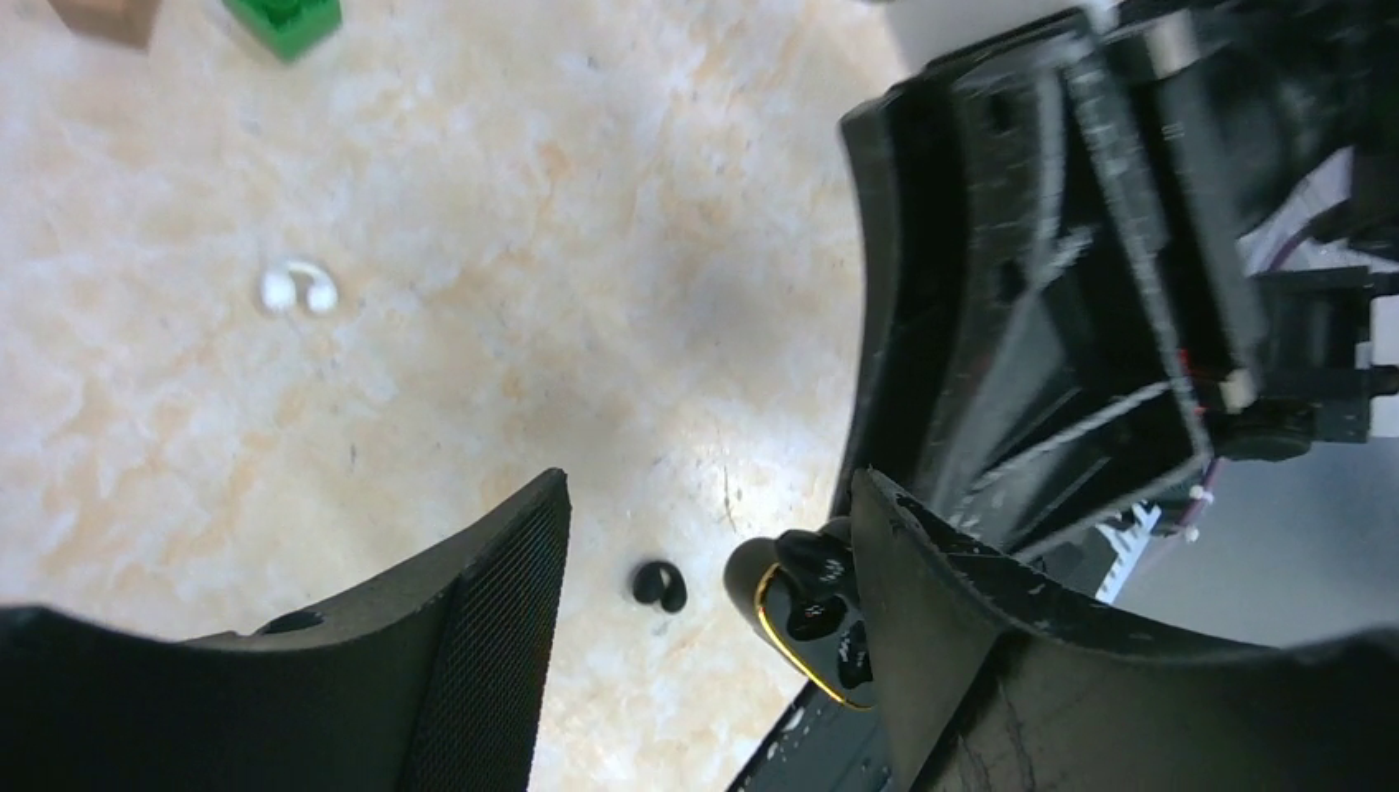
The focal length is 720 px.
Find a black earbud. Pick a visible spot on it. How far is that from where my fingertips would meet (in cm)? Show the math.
Where the fingertips would meet: at (711, 489), depth ~ 14.9 cm
Black earbud: at (657, 584), depth ~ 32.8 cm
Ahead = object depth - fingertip depth = 32.8 - 14.9 = 17.9 cm
Right of the fingertips ~ -2.5 cm
Down from the fingertips ~ 6.8 cm
Total distance = sqrt(ahead**2 + right**2 + down**2) = sqrt(17.9**2 + (-2.5)**2 + 6.8**2) = 19.3 cm
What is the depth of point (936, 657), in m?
0.09
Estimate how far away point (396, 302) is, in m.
0.31
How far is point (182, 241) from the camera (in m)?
0.28
